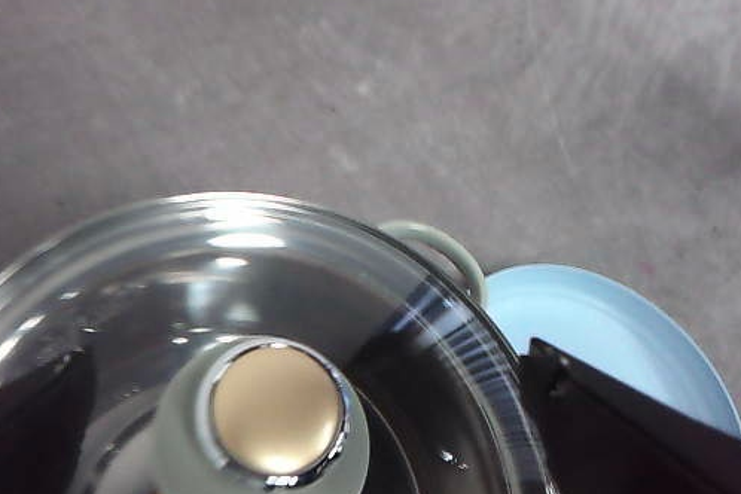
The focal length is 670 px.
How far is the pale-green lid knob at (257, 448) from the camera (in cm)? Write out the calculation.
Actual size ≈ 6.6 cm
Edge pixels: (155, 448), (368, 448)
Apparent size = 368 − 155 = 213 px
Depth = focal length × actual size / apparent size = 670 × 6.6 / 213 = 20.8 cm
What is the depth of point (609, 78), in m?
0.650
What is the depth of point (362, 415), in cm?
21.9
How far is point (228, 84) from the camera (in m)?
0.552
